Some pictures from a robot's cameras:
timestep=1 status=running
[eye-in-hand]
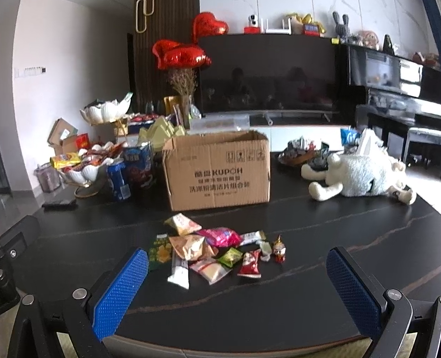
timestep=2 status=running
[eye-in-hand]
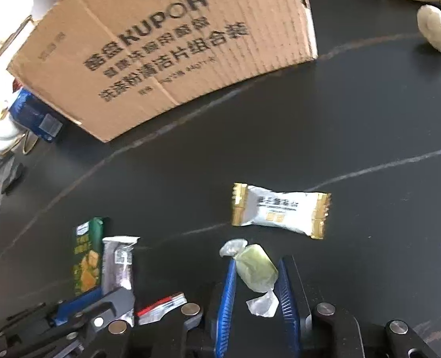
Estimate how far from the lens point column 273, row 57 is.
~6.9 inches
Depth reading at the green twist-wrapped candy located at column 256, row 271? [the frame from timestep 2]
~4.9 inches
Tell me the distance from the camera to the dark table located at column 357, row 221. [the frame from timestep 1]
~15.6 inches
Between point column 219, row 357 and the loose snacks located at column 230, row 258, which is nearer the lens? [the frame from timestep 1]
point column 219, row 357
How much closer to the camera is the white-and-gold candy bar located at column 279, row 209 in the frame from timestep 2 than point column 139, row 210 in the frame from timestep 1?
15.5 inches
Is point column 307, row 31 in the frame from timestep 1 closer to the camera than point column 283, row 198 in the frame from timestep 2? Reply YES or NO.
NO
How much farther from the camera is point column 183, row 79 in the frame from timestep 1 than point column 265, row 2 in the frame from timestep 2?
60.5 inches
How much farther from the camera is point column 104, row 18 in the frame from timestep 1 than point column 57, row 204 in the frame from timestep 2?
84.6 inches
